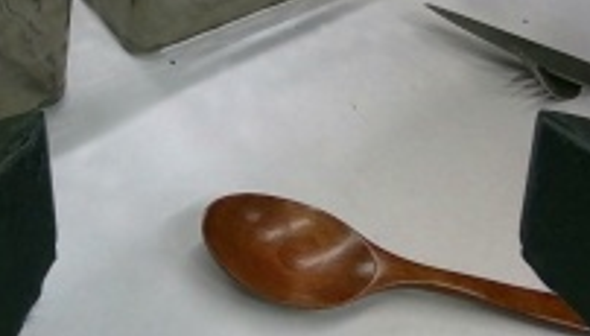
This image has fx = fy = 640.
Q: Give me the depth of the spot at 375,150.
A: 29 cm
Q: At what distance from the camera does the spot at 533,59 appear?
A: 34 cm
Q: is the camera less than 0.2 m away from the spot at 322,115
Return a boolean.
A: False
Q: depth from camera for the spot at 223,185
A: 25 cm
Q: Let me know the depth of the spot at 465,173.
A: 29 cm
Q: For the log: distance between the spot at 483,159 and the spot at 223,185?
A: 13 cm
